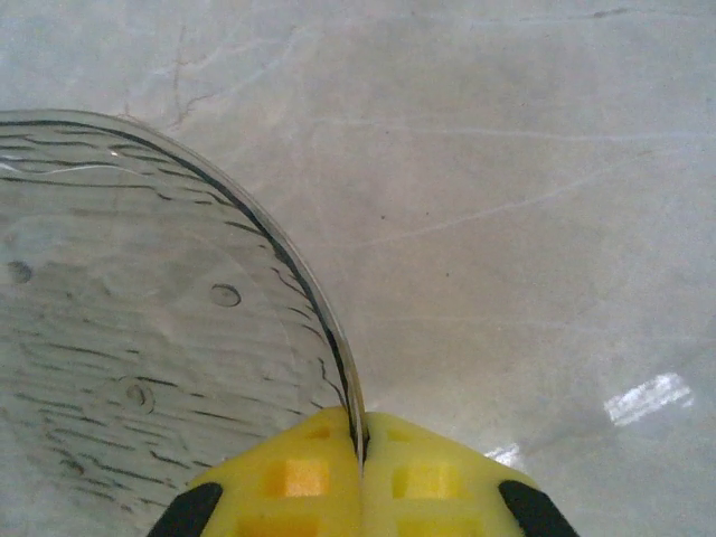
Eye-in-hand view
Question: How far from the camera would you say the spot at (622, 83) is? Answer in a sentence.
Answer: The distance between the lens and the spot at (622, 83) is 7.4 centimeters.

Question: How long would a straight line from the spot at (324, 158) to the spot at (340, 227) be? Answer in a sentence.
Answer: A string stretched from the spot at (324, 158) to the spot at (340, 227) would measure 1.5 centimeters.

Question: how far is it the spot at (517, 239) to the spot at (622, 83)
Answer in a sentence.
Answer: The 3D distance between the spot at (517, 239) and the spot at (622, 83) comes to 3.1 centimeters.

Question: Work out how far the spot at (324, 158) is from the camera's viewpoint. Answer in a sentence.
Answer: The range from the camera to the spot at (324, 158) is 8.9 centimeters.

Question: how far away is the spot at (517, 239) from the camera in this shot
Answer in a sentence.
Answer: From where the picture was taken, the spot at (517, 239) is about 8.5 centimeters away.

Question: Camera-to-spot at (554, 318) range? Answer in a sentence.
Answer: Along the camera's viewing axis, the spot at (554, 318) is 8.9 centimeters out.

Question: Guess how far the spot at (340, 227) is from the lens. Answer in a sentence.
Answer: The estimated depth of the spot at (340, 227) from the camera is 9.3 centimeters.

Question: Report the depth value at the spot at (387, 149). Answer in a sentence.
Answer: The spot at (387, 149) has a depth from the camera of 8.6 centimeters.

